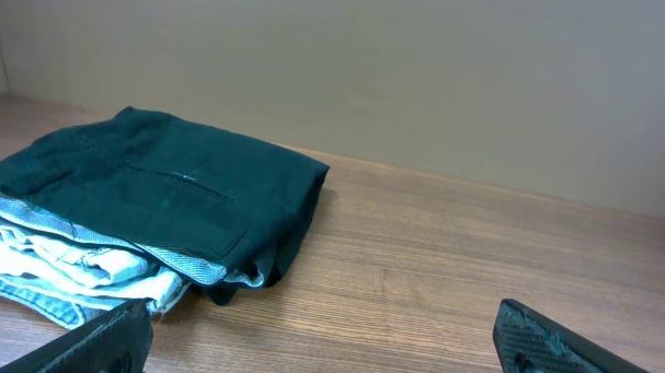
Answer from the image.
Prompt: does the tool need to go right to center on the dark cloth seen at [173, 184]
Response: no

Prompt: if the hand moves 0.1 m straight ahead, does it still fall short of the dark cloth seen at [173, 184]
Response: yes

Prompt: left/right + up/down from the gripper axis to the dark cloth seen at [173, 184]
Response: 0.141 m to the left and 0.067 m down

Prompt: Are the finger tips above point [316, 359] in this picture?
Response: yes

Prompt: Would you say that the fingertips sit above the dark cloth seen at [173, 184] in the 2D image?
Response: no

